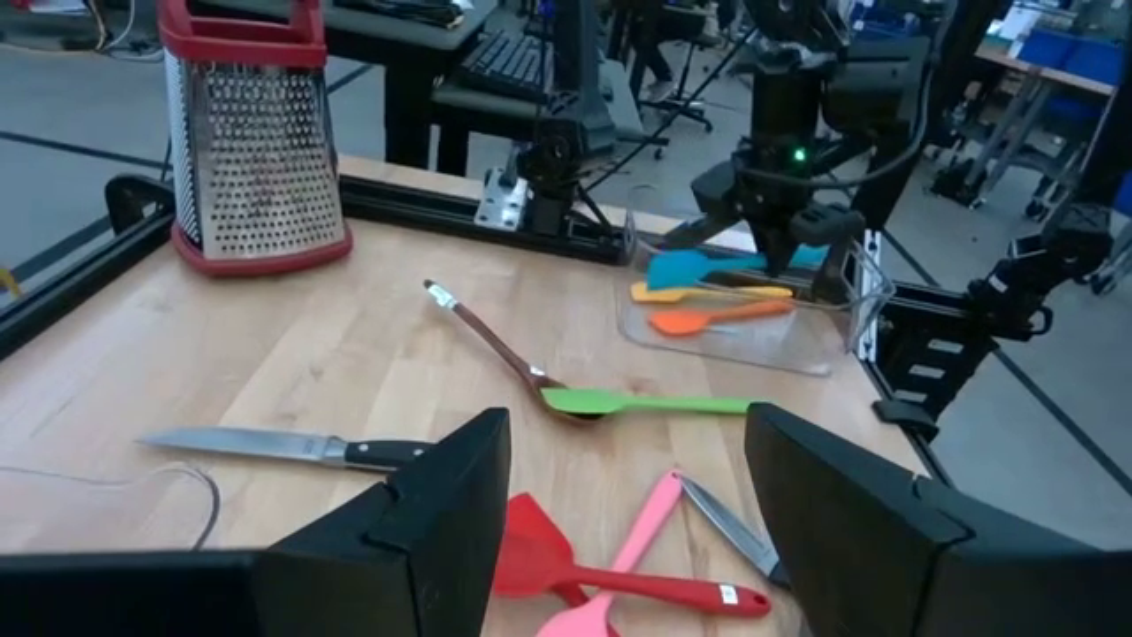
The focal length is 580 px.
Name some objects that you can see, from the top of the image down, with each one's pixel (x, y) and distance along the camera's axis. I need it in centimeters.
1. black keyboard: [501, 64], 99.2 cm
2. blue spatula: [685, 268], 65.5 cm
3. orange spatula: [685, 322], 59.9 cm
4. clear plastic tray: [825, 326], 66.1 cm
5. brown wooden spoon: [535, 379], 47.4 cm
6. green spatula: [570, 400], 45.4 cm
7. knife: [326, 450], 37.5 cm
8. clear plastic tray: [175, 506], 33.3 cm
9. red spatula: [524, 515], 37.0 cm
10. knife: [763, 554], 37.7 cm
11. red spatula: [527, 565], 32.0 cm

